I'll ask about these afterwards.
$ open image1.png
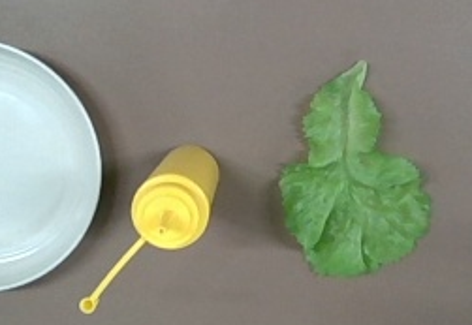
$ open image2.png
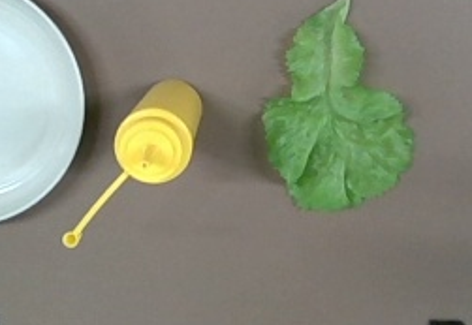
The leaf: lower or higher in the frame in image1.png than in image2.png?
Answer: lower
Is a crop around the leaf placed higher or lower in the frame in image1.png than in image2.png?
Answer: lower
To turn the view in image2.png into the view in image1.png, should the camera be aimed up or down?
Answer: up
